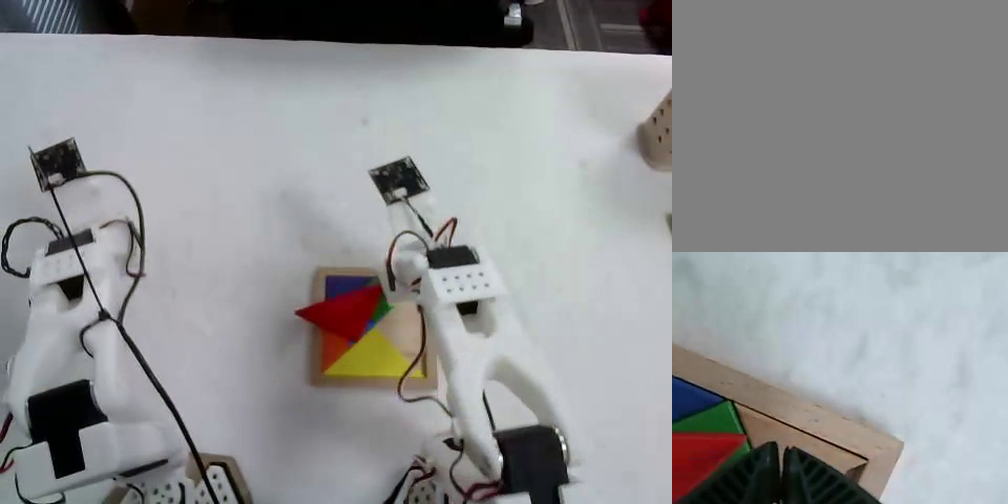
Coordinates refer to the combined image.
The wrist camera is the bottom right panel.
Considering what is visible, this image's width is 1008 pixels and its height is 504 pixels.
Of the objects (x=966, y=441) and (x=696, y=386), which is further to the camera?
(x=966, y=441)

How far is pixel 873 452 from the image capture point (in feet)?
0.501

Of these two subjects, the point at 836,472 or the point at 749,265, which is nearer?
the point at 836,472

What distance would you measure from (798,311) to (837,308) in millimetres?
14

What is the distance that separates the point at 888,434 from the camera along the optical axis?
160 mm

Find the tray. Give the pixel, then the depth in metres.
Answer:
[806, 417], 0.148 metres

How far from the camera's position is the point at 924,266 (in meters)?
0.159

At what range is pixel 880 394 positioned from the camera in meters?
0.159

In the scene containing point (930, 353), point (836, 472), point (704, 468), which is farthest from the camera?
point (930, 353)

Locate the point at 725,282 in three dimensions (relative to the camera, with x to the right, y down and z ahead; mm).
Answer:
(-39, -33, 149)

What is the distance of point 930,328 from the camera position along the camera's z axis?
0.526 ft

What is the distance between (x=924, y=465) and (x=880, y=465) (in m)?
0.019

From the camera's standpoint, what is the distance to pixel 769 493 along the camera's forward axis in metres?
0.118

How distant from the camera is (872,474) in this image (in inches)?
6.04

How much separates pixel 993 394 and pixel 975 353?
0.017 m

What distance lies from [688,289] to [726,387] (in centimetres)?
3.7

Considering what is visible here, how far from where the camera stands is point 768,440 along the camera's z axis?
0.482 feet

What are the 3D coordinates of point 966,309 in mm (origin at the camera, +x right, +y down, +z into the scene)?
(45, -24, 162)
